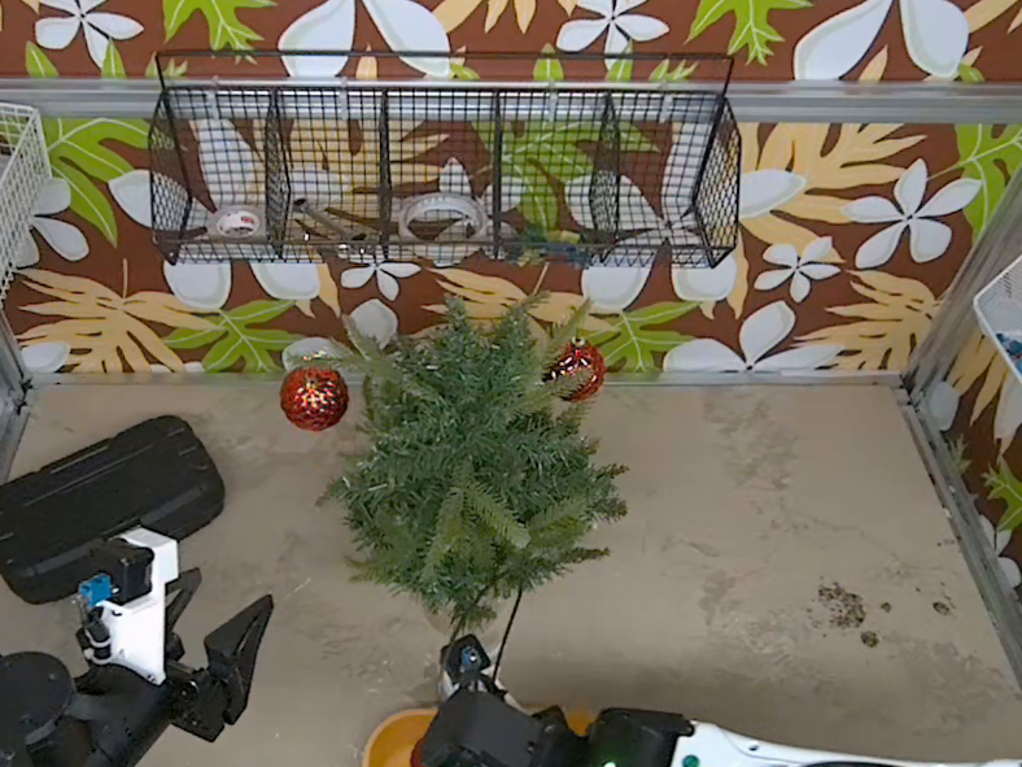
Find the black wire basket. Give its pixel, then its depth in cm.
(276, 155), 98.1 cm
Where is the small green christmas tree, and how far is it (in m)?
(468, 478), 0.773 m
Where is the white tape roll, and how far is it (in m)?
(441, 214), 1.002 m
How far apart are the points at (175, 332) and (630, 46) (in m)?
0.641
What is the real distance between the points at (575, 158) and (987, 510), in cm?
66.3
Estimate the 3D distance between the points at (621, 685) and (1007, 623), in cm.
45.0
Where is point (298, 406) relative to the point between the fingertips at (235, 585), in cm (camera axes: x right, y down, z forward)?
3.7, -13.5, 7.1
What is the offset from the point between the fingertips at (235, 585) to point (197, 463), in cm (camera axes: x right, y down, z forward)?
-11.7, -9.3, 38.6
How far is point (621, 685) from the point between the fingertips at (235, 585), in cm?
45.4
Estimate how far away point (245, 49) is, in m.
0.928
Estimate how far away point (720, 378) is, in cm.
127.2
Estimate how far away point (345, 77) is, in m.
0.947
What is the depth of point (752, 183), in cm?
103.2
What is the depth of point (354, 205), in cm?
101.8
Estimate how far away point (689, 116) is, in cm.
94.1
